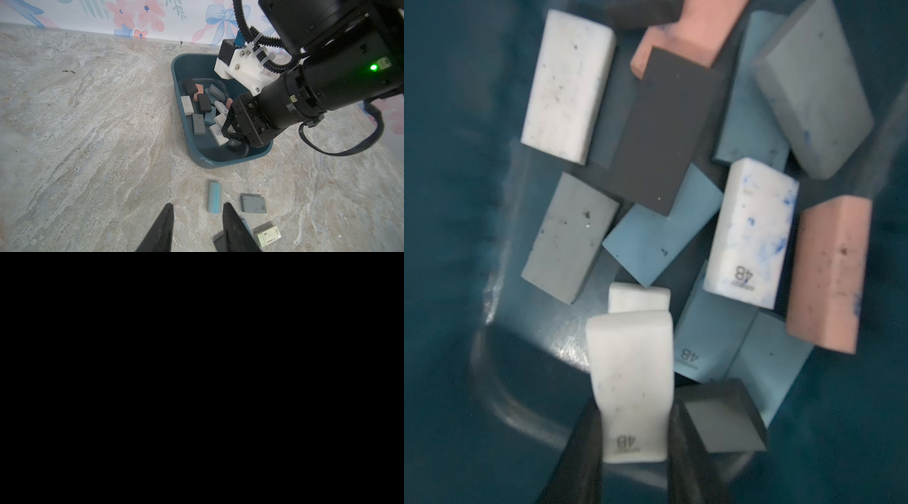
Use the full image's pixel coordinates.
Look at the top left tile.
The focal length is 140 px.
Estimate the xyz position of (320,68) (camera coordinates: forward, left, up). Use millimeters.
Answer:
(124, -106, 49)

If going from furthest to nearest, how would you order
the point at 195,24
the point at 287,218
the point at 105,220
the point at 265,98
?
1. the point at 195,24
2. the point at 287,218
3. the point at 105,220
4. the point at 265,98

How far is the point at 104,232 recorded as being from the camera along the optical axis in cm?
19.8

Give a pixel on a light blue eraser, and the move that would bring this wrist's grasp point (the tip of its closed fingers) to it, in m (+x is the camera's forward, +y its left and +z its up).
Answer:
(214, 197), offset (0.146, -0.026, -0.060)

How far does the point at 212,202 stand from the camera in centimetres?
23.7

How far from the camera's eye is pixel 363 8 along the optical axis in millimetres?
95

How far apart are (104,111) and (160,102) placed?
0.109m

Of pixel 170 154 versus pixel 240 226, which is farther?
pixel 170 154

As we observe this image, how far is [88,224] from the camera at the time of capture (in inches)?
7.80

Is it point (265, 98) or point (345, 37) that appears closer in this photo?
point (345, 37)

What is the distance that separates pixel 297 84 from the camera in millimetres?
142

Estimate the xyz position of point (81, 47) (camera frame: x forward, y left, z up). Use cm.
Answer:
(34.0, 28.3, 18.1)

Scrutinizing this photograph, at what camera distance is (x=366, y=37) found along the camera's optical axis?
10.1 cm

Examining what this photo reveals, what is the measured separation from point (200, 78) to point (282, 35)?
258 millimetres

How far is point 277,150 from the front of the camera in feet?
1.098

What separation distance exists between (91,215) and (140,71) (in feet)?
0.941

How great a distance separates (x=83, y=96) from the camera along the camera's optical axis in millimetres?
284

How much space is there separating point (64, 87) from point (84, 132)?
0.360 feet
